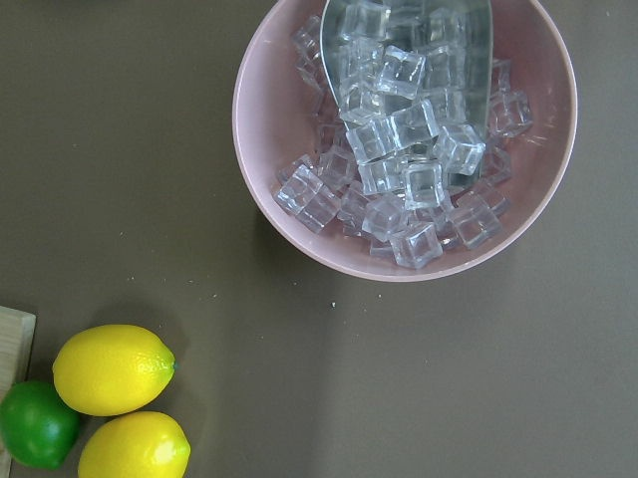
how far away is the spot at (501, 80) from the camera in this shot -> ~30.8 centimeters.
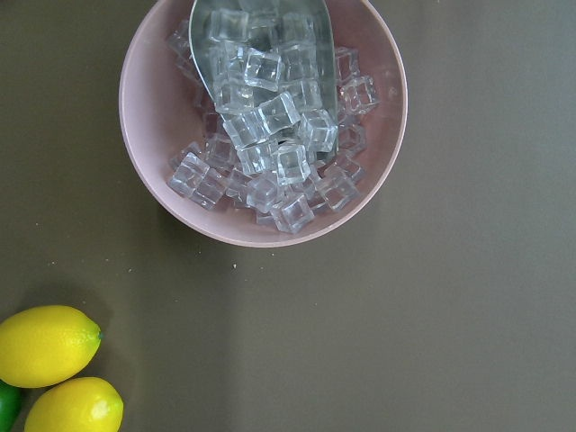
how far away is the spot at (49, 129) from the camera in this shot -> ~38.6 centimeters.
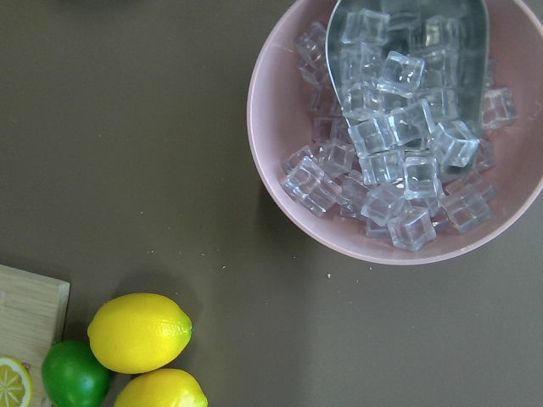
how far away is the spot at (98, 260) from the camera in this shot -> ~39.3 centimeters.
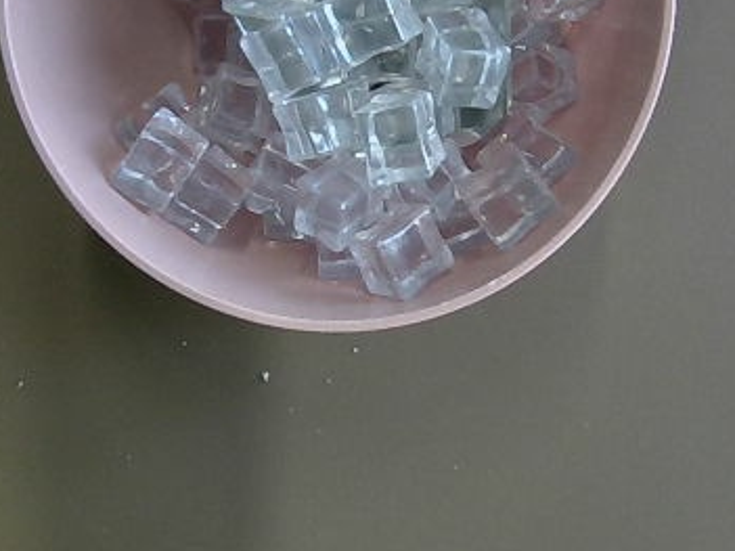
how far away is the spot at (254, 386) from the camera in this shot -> ~38.8 centimeters.
